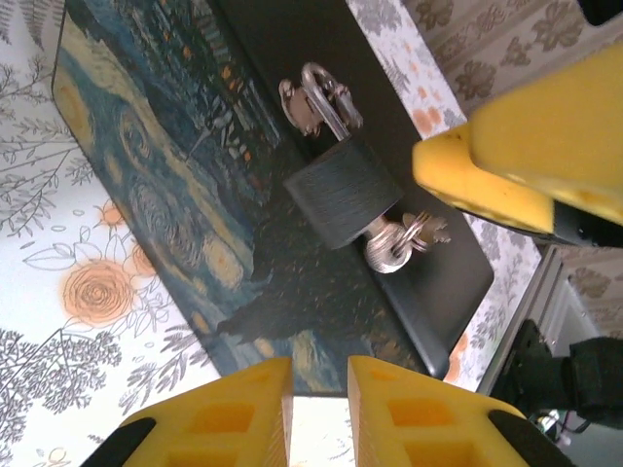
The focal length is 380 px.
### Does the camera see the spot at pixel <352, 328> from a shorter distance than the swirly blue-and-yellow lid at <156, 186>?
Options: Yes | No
Yes

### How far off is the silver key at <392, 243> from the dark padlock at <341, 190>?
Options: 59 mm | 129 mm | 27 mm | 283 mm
27 mm

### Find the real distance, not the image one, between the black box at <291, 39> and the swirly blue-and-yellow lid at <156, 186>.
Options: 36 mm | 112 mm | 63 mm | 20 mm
112 mm

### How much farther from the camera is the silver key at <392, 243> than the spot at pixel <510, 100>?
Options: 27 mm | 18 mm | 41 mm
41 mm

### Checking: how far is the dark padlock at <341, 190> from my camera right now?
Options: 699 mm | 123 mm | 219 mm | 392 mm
123 mm

